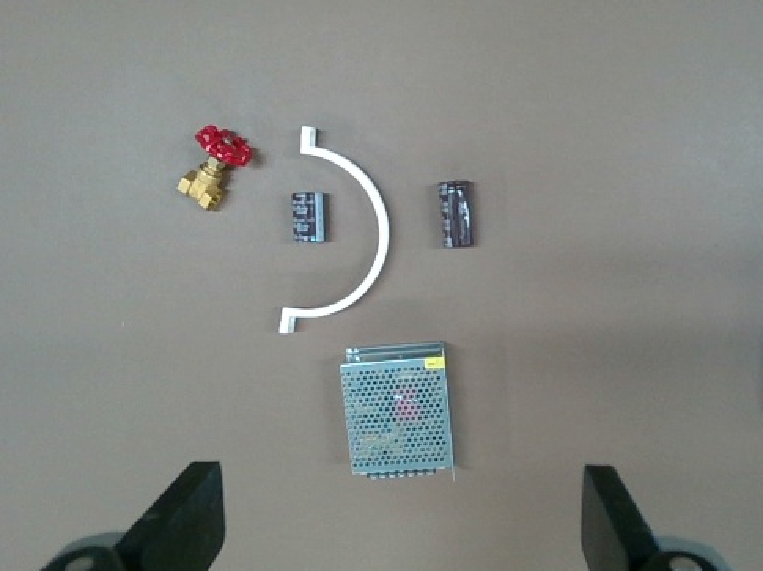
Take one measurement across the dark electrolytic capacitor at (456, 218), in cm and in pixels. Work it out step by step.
True size ≈ 6.2 cm
Endpoints: (453, 181), (459, 246)
Size in pixels = √((459 − 453)² + (246 − 181)²) = 65 px
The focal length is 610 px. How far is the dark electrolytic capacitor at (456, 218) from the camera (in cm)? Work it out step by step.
Distance = focal length × true size / size in pixels = 610 × 6.2 / 65 = 58.2 cm
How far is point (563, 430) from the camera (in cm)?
61.6
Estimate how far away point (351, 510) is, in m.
0.63
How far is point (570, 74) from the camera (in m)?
0.58
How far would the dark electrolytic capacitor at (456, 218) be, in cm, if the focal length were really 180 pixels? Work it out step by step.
Distance = focal length × true size / size in pixels = 180 × 6.2 / 65 = 17.2 cm
